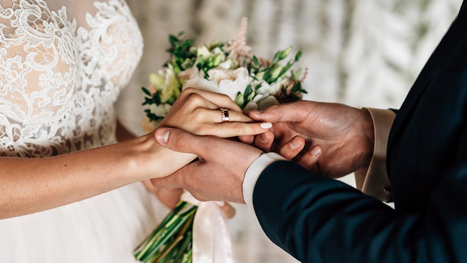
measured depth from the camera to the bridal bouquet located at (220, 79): 79.7 cm
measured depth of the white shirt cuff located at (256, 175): 67.6 cm
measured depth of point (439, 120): 58.9 cm
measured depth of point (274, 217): 63.5 cm
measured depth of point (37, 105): 72.1 cm
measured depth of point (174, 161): 75.6 cm
